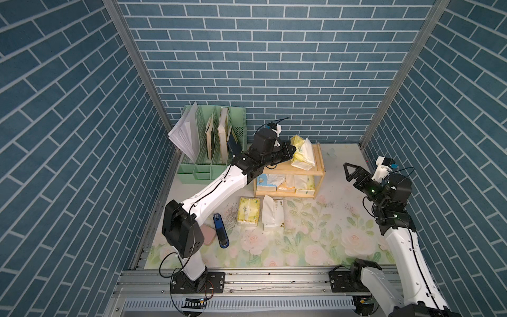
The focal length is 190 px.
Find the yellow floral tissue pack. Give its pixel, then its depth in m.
(249, 210), 0.909 m
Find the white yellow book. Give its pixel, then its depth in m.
(222, 129), 0.928 m
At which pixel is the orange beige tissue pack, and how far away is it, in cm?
(283, 187), 95.8 cm
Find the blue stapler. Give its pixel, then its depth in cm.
(224, 243), 83.9 cm
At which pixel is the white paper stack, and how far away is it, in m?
(185, 135), 0.927 m
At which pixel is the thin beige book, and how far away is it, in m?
(209, 128), 1.009 m
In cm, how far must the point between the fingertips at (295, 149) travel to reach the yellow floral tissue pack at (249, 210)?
37.1
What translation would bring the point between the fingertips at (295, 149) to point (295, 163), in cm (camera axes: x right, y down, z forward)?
-0.2, 5.6, -2.1
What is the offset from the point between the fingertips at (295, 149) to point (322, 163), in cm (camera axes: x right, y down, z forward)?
13.4, 5.8, 9.2
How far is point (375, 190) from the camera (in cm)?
63.7
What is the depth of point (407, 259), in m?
0.461
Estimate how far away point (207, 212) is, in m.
0.482
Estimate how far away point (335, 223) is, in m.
0.915
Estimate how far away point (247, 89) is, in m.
0.982
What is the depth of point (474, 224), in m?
0.615
